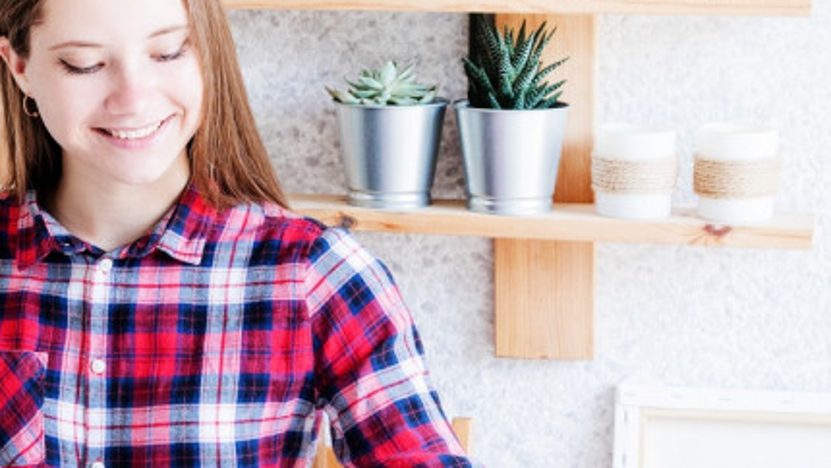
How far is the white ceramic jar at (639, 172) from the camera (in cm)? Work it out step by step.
Endpoints: (632, 126), (632, 220)
Physical size ≈ 10.1 cm
Size in the image = 220 - 126 = 94 px
Focal length ≈ 1940 px
Distance from the camera = focal length × physical size / size in the image = 1940 × 10.1 / 94 = 208.4 cm
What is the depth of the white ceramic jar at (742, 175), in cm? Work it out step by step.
Endpoints: (736, 124), (736, 225)
Physical size ≈ 10.8 cm
Size in the image = 225 - 124 = 101 px
Distance from the camera = focal length × physical size / size in the image = 1940 × 10.8 / 101 = 207.4 cm
